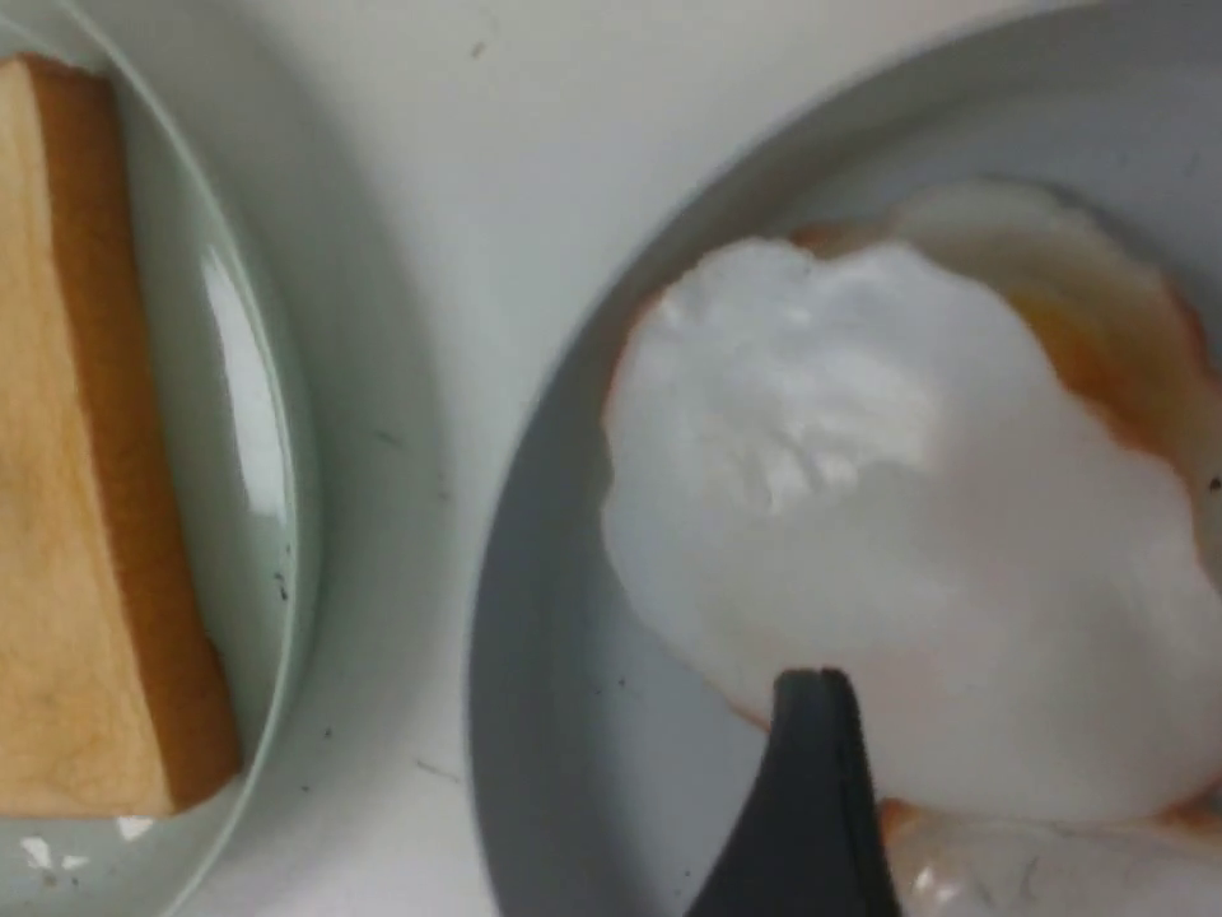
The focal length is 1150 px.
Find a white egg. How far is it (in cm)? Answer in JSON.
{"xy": [943, 504], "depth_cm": 14.1}
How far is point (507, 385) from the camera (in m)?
0.19
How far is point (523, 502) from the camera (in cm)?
17.8
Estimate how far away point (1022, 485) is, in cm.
14.0
